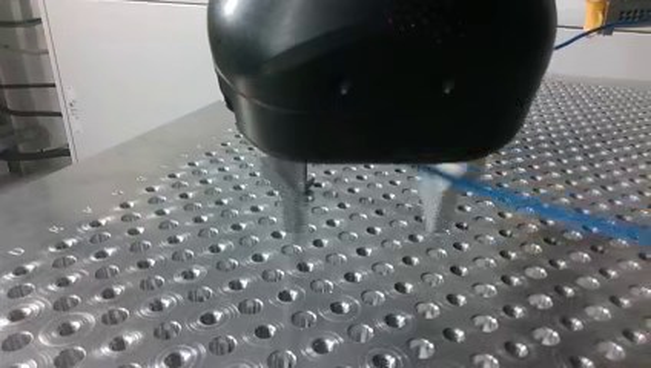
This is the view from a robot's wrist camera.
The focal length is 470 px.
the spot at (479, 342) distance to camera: 155 mm.
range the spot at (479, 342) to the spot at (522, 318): 24 mm.
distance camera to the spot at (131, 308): 162 mm.
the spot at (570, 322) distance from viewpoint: 168 mm.
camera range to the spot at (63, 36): 1361 mm.
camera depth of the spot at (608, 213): 248 mm.
